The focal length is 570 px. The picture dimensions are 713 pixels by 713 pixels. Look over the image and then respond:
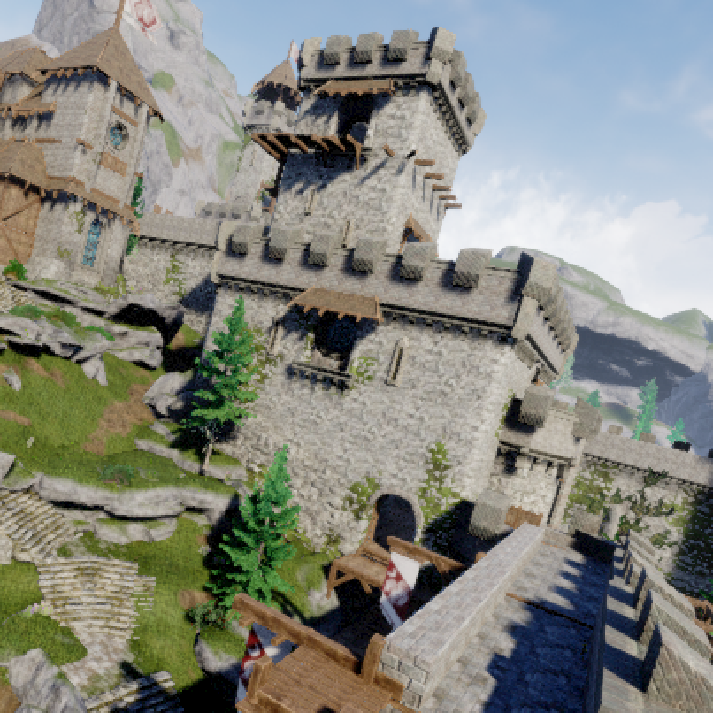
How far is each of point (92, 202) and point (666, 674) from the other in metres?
44.9

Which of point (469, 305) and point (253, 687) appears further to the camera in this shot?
point (469, 305)

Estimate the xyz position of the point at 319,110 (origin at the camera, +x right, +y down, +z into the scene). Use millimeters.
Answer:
(-3101, -17960, 43974)

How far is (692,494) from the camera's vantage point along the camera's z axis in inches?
2247

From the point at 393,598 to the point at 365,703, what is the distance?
10.9 m

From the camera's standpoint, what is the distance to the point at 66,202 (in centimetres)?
4132

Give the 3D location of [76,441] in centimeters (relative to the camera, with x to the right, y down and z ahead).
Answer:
(-1618, 489, 3048)

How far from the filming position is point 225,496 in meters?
29.7

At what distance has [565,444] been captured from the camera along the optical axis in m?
34.5

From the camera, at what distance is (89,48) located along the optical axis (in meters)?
43.9

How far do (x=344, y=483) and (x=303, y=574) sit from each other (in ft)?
19.2

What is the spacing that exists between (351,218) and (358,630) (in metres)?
27.5

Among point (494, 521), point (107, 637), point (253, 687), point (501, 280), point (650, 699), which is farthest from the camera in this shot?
point (501, 280)

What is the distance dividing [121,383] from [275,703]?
111ft

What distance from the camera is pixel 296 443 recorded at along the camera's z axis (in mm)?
34639

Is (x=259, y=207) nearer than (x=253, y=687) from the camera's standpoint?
No

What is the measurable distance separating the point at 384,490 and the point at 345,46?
31793 millimetres

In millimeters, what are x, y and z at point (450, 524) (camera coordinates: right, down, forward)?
(4850, 9083, 30467)

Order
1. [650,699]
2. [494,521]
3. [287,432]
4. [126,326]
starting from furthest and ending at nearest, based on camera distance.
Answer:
[126,326] → [287,432] → [494,521] → [650,699]

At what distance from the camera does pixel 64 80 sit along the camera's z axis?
43122mm

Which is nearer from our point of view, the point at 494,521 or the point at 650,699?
the point at 650,699

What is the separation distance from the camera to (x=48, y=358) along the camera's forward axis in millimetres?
33356

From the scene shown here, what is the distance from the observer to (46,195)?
1667 inches
